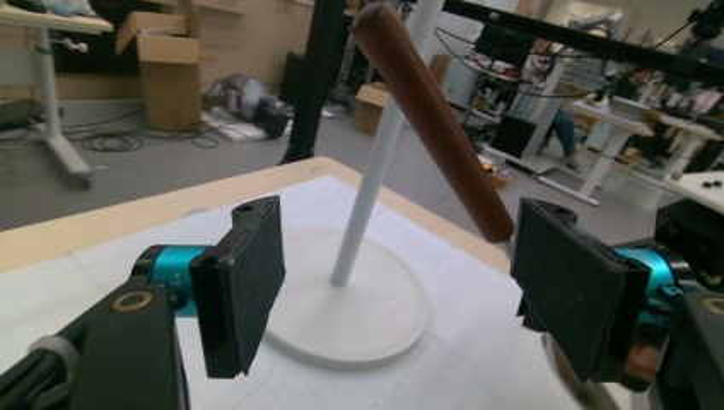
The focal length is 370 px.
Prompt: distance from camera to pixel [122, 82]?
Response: 230.7 cm

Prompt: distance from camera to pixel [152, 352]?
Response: 5.2 cm

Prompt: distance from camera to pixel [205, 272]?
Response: 6.8 cm

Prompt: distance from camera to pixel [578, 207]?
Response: 289.5 cm

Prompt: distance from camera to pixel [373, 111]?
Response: 292.0 cm

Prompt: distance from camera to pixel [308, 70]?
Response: 134.3 cm

